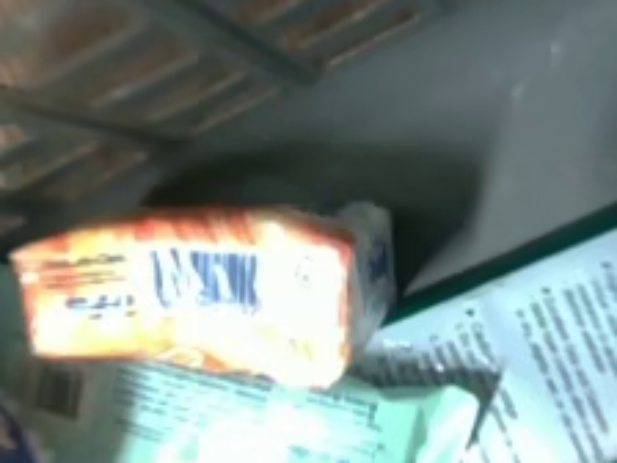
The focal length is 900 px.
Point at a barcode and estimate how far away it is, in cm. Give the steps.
Pixel: (205, 279)
Opposite edges: (154, 277), (256, 280)
Apparent size = √((256 - 154)² + (280 - 277)²) = 102 px
Actual size ≈ 2.1 cm
Depth = focal length × actual size / apparent size = 900 × 2.1 / 102 = 18.5 cm
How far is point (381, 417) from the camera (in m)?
0.207
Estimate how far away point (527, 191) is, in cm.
21.5
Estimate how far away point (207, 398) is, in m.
0.216
